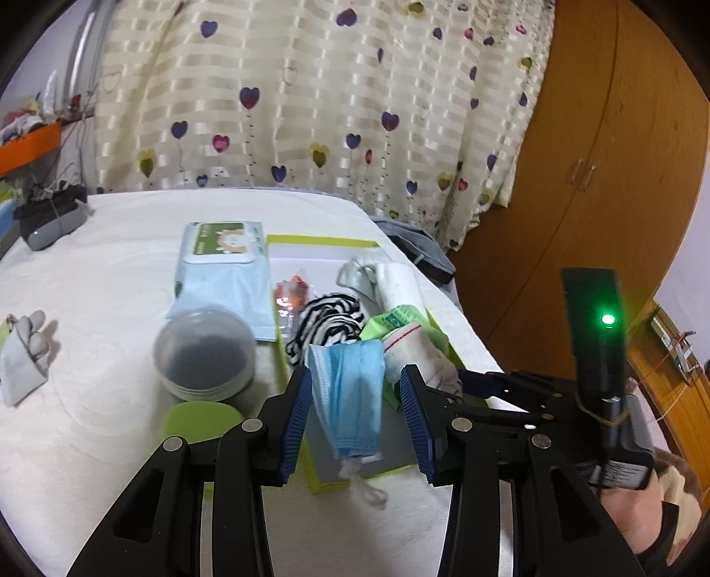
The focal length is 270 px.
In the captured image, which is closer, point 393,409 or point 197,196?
point 393,409

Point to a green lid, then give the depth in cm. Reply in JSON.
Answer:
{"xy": [202, 420], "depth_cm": 11.4}

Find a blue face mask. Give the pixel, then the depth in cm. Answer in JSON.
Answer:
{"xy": [351, 395], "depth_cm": 15.4}

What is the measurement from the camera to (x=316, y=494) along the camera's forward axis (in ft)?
0.486

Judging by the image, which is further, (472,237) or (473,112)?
(472,237)

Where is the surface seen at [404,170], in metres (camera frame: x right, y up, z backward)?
(0.164, 0.429, -0.811)

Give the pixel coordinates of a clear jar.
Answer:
[204,351]

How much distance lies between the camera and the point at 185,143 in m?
0.481

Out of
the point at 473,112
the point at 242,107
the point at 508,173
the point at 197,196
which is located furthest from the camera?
the point at 508,173

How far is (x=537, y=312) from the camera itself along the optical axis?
31.36 inches

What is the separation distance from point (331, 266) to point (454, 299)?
52.6 centimetres

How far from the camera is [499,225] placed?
90.6 centimetres

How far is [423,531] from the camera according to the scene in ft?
0.452

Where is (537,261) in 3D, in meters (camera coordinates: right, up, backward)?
(0.628, 0.138, -0.784)

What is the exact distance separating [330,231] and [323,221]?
0.034m

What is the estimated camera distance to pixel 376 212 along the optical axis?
3.069 ft

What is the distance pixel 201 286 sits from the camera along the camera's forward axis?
18.5 cm

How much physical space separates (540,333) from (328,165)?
2.894 feet

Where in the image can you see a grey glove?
[27, 351]

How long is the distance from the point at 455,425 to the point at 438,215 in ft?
3.377

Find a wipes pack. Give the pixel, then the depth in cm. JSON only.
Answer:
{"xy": [222, 266], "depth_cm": 19.8}

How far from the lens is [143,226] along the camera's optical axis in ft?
1.044
